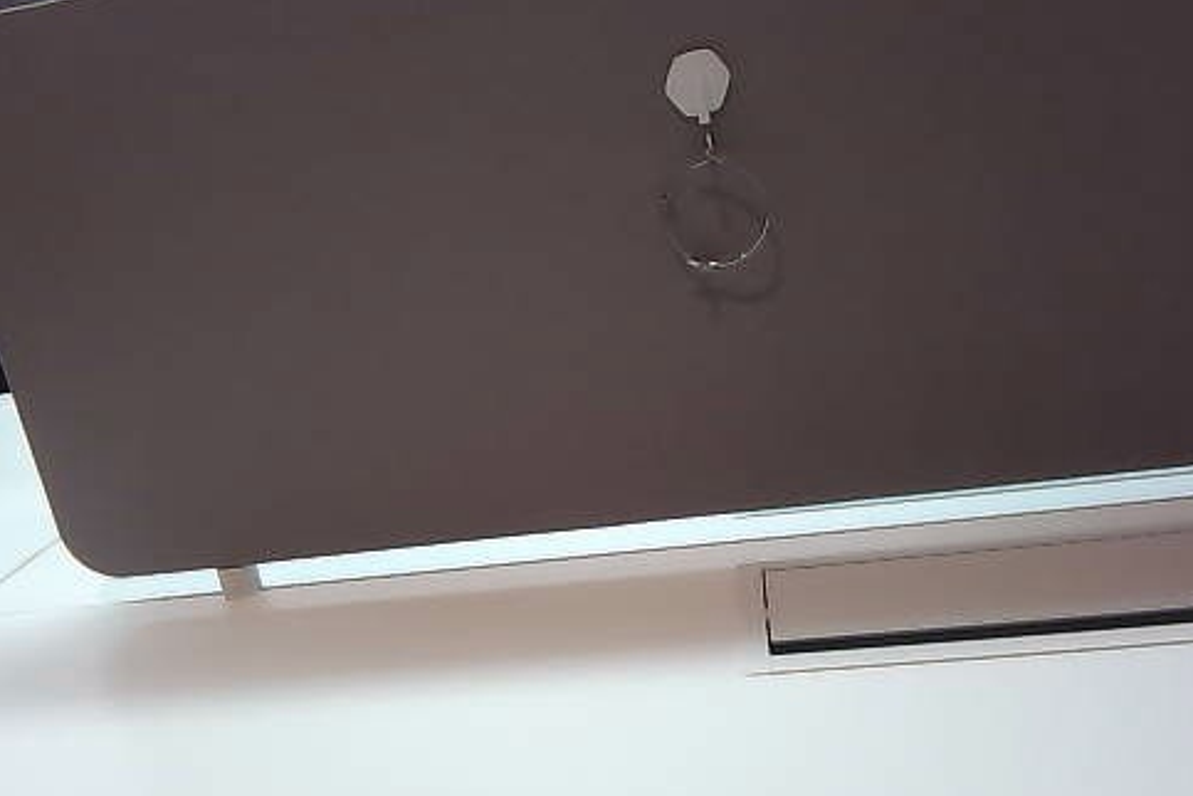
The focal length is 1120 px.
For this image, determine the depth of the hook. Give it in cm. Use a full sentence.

The camera is separated from the hook by 55.2 centimeters.

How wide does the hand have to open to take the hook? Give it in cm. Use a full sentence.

The real-world width of the hook is close to 3.0 centimeters.

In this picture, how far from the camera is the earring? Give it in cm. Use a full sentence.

The distance between the camera and the earring comes out to 57.3 centimeters.

